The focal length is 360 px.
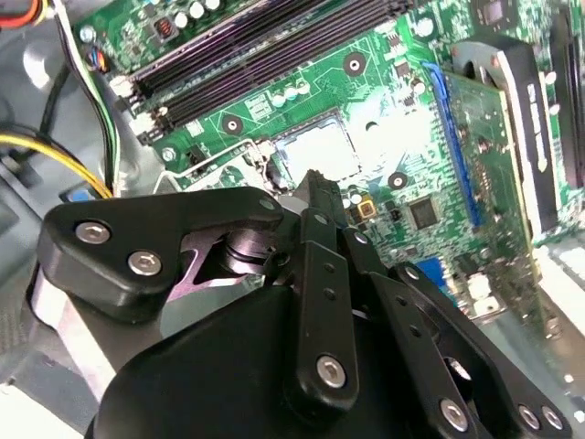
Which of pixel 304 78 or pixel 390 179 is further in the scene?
pixel 390 179

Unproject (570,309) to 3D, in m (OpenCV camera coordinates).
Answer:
(0.160, 0.053, 0.204)

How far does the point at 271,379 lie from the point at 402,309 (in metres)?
0.041

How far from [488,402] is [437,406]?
0.031m

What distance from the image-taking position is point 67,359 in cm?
8.2

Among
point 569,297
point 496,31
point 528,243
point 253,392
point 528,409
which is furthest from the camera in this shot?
point 569,297

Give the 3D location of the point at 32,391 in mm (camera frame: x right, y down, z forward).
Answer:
(-79, 53, 109)

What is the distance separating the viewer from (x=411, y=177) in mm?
224

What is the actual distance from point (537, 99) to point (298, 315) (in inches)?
4.87

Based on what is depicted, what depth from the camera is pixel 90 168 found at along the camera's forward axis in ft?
0.767

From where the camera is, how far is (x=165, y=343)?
0.208 feet

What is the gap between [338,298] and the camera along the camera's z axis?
8.3 centimetres

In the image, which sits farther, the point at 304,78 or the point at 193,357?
the point at 304,78

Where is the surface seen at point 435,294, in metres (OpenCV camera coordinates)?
(0.046, 0.025, 0.116)

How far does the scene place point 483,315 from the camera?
0.228 meters

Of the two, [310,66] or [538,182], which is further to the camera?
[310,66]

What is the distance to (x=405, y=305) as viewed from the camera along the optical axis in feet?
0.312

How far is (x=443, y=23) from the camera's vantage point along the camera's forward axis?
0.594ft

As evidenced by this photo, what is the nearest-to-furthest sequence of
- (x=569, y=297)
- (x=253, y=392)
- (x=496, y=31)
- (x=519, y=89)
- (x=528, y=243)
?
(x=253, y=392) → (x=519, y=89) → (x=528, y=243) → (x=496, y=31) → (x=569, y=297)

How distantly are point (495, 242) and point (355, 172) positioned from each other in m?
0.091

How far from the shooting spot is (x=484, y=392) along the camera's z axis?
0.090m

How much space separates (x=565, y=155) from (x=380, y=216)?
11.1 cm

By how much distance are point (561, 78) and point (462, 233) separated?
0.105 meters
